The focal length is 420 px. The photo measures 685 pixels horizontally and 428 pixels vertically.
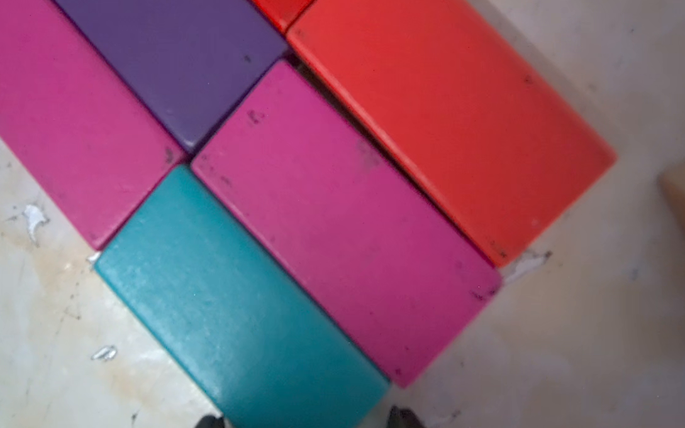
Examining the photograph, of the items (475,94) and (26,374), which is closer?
(475,94)

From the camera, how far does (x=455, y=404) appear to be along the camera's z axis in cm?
10.0

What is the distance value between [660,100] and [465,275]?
57 mm

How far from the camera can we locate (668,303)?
0.321 ft

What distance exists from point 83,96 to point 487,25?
0.274ft

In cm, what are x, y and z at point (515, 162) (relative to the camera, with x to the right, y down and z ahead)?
(3.2, -0.9, 8.3)

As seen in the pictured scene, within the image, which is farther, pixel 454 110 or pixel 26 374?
pixel 26 374

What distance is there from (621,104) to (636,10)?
1.9cm

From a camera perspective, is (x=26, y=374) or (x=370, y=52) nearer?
(x=370, y=52)

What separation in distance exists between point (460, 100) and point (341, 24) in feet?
0.089

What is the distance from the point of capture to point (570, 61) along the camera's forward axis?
96mm

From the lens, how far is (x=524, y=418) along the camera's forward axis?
0.100 m

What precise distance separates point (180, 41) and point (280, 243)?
0.044m

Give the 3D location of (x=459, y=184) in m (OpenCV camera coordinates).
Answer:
(0.022, -0.006, 0.083)

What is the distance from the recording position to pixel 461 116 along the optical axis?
83mm

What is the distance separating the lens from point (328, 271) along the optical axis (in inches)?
3.34

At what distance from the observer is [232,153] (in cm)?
8.5

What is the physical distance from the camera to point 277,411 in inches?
3.39

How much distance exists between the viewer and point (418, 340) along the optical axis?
85 millimetres

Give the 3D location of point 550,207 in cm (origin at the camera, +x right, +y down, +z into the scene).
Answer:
(3.8, -0.1, 8.3)

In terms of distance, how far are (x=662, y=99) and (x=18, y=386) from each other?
165mm
